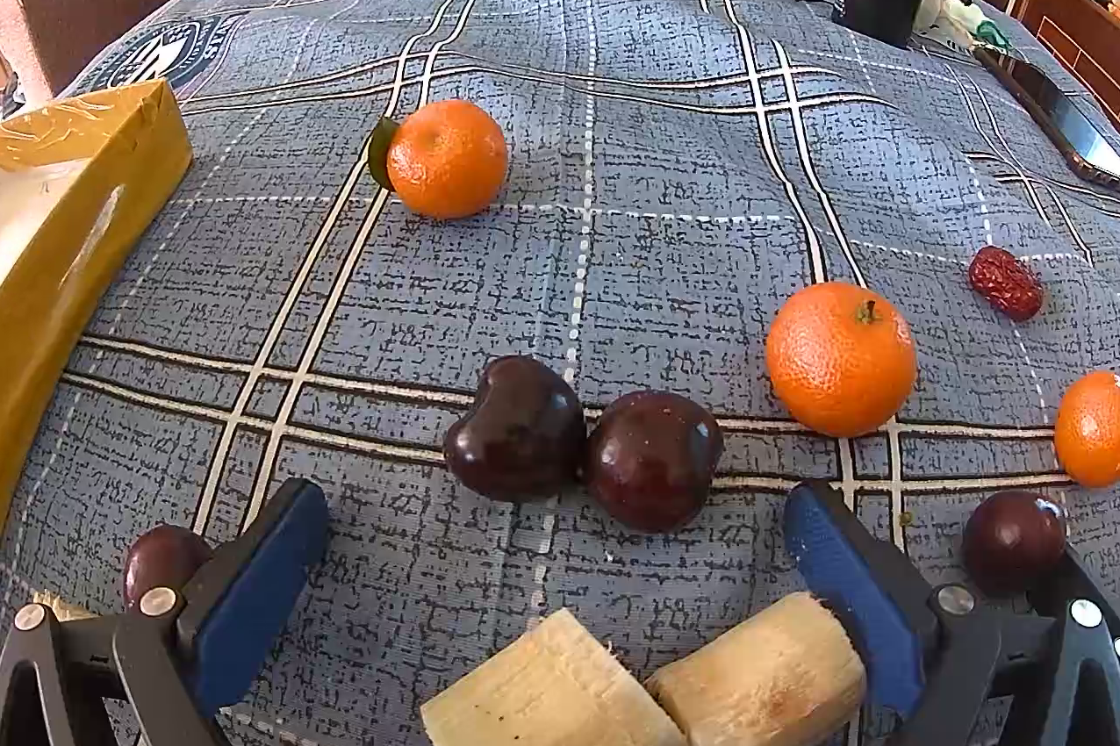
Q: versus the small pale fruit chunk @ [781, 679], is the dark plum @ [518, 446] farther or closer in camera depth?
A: Farther
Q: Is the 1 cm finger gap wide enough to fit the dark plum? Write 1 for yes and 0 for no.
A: 0
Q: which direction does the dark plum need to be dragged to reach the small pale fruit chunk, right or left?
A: Right
